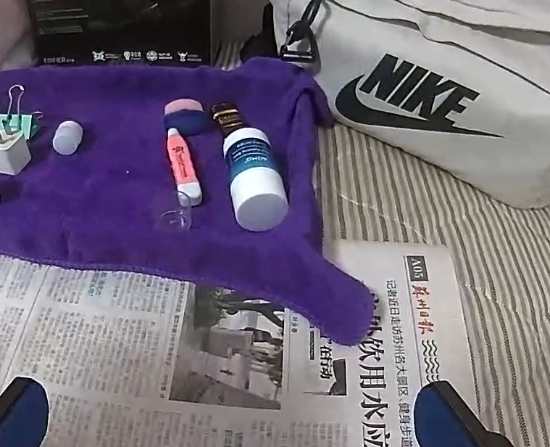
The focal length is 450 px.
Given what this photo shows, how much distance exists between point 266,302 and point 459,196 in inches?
8.03

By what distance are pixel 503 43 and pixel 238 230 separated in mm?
258

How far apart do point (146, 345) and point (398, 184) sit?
0.239 m

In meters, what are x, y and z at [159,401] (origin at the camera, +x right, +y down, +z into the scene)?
(-0.061, 0.095, 0.219)

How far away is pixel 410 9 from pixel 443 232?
7.34 inches

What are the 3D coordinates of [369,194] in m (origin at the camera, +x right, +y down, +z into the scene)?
(0.076, -0.024, 0.352)

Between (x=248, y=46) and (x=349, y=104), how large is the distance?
0.178m

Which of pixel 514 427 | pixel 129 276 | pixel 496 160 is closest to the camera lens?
pixel 514 427

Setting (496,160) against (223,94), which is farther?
(223,94)

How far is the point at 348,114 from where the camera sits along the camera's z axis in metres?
0.390

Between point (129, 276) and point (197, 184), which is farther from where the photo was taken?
point (197, 184)

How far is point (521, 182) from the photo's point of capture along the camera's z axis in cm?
33.9

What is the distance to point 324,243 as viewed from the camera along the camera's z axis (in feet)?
1.002

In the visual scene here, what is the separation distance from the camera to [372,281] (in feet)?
0.927

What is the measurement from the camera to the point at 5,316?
24.2 centimetres

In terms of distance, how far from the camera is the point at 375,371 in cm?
24.1

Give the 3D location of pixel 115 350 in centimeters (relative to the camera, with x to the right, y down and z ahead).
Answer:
(-9.1, 7.3, 23.7)

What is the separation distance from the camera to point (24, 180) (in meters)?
0.323

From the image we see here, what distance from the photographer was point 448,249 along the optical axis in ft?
1.040

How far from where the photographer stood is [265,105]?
39.6 cm

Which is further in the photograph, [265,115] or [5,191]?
[265,115]

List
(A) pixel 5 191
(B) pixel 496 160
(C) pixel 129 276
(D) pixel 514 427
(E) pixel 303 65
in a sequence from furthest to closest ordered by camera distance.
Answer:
(E) pixel 303 65
(B) pixel 496 160
(A) pixel 5 191
(C) pixel 129 276
(D) pixel 514 427

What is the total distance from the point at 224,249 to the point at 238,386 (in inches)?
3.05
